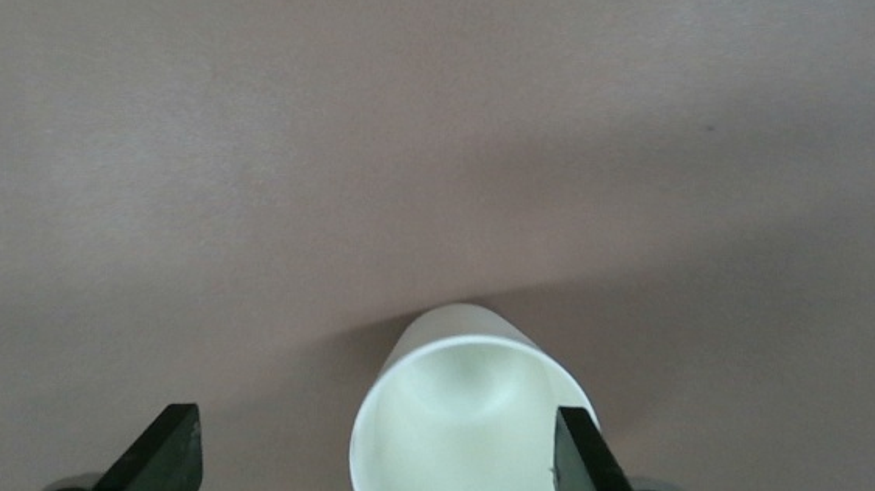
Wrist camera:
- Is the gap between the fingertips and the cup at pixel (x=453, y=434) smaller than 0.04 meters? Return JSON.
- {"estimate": false}
